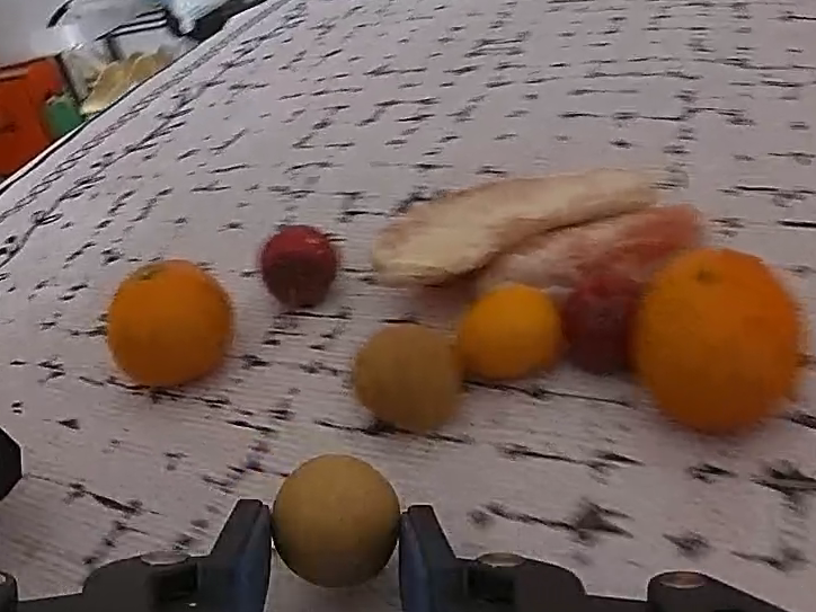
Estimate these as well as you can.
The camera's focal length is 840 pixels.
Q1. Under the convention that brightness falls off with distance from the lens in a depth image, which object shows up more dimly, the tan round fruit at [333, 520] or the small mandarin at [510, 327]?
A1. the small mandarin

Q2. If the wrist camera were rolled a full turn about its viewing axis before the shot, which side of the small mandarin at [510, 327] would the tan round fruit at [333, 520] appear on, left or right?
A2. left

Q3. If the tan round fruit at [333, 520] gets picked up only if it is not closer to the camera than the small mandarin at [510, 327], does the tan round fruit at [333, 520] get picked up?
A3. no

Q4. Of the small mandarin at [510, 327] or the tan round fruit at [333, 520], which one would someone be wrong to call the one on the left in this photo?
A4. the small mandarin

